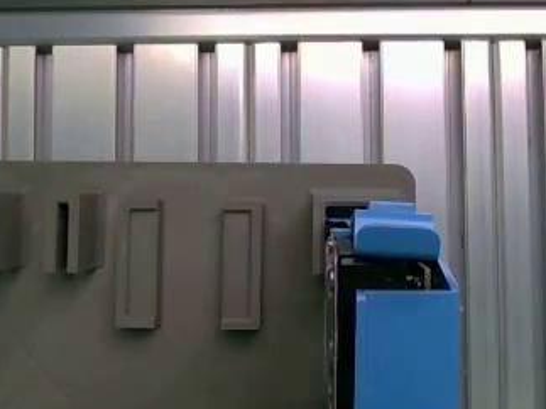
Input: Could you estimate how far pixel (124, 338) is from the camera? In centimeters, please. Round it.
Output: Around 32 cm.
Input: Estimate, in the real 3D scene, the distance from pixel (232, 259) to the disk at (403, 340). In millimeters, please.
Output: Around 190 mm.
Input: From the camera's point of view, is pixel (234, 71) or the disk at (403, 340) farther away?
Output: Pixel (234, 71).
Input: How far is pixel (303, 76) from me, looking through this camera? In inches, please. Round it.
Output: Around 13 in.
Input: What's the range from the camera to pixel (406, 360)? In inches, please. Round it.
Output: Around 5 in.
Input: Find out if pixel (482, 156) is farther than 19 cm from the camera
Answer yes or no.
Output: Yes.
